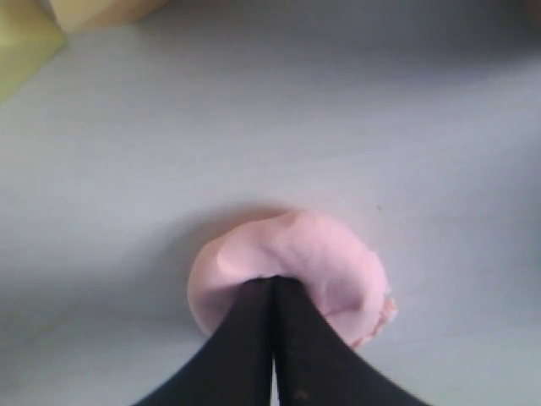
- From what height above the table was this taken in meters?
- 0.093 meters
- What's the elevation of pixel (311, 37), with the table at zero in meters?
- 0.000 meters
